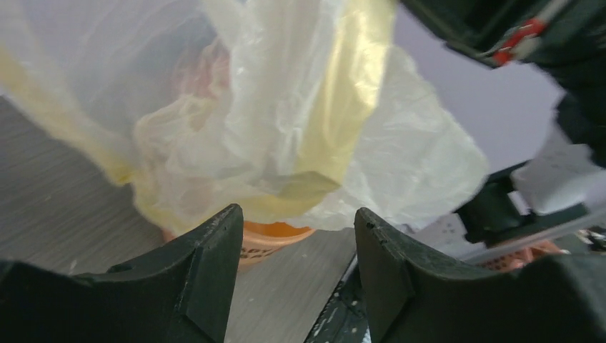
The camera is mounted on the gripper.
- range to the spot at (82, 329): 1.8 inches
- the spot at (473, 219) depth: 17.6 inches
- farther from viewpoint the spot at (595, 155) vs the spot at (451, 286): the spot at (595, 155)
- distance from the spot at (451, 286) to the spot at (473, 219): 18.0 inches
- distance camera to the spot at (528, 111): 26.2 inches
